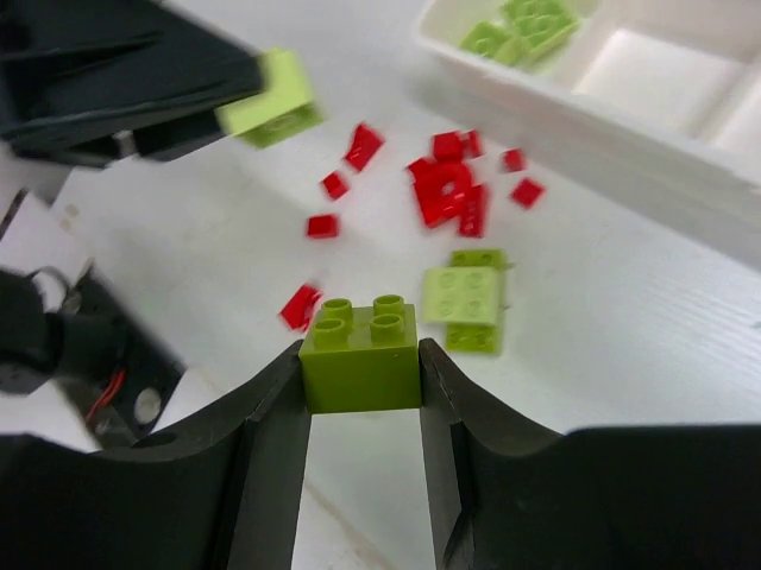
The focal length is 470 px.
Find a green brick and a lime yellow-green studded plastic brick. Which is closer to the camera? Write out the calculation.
Green brick: at (460, 296), depth: about 26.4 cm
Lime yellow-green studded plastic brick: at (358, 355), depth: about 12.3 cm
Compare the depths: 12.3 < 26.4
Closer to the camera: lime yellow-green studded plastic brick
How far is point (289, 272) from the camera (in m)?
0.373
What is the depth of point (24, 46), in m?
0.150
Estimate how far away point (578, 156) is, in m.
0.287
